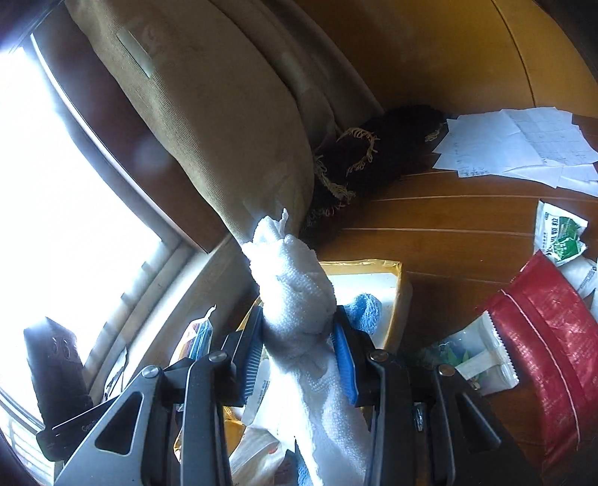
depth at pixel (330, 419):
8.1 cm.
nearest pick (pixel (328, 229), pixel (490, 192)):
Pixel (490, 192).
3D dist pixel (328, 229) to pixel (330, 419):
31.5 cm.
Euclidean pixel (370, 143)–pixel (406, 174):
8.9 cm.
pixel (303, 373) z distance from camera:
9.7 cm.
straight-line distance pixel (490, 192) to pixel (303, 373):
29.9 cm.
